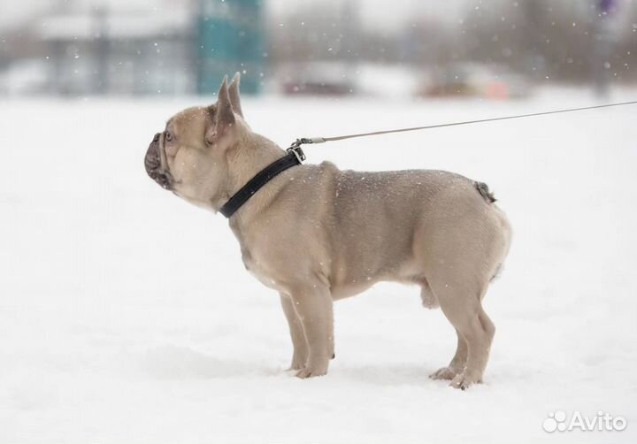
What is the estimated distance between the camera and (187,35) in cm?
3453

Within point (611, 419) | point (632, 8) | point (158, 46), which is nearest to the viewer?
point (611, 419)

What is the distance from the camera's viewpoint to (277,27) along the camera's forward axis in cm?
3700

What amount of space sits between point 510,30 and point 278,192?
33466mm

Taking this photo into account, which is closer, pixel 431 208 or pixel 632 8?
pixel 431 208

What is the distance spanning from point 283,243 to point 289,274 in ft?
0.60

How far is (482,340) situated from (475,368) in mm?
161

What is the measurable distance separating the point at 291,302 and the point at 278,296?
7.15ft

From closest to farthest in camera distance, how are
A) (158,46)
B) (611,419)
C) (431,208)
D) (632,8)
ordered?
(611,419) < (431,208) < (632,8) < (158,46)

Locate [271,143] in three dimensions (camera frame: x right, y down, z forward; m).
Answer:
(-0.29, -0.48, 4.87)

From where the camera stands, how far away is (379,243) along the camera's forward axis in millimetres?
4641

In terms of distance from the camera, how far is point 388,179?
15.7 feet

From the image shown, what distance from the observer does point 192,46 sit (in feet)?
111

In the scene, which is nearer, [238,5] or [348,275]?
[348,275]

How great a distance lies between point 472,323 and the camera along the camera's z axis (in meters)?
4.49

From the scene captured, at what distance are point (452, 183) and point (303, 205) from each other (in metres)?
0.88

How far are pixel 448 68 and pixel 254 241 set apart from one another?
1147 inches

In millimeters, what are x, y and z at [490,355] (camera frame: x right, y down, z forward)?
(1155, 899, 5289)

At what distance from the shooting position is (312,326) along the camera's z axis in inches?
181

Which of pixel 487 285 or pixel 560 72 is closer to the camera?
pixel 487 285

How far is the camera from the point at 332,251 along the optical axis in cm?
468

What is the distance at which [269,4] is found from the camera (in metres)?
35.7

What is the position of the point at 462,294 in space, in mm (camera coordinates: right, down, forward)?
(811, 407, 4445)
